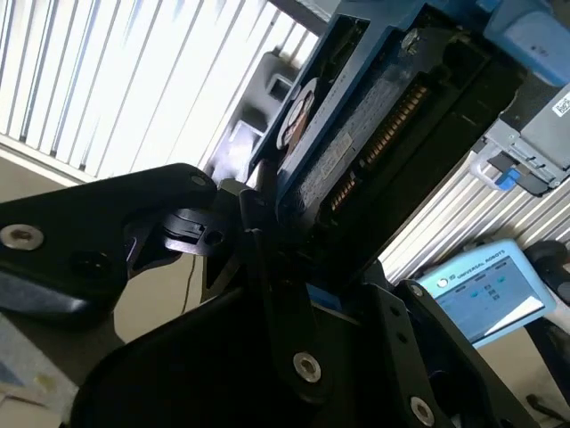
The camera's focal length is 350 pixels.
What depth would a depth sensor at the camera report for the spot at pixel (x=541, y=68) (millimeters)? Estimated at 78 mm.
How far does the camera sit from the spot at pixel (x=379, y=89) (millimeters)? The spot at pixel (x=379, y=89) sits about 104 mm away.
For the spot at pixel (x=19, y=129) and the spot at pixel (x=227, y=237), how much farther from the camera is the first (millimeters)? by 360 mm
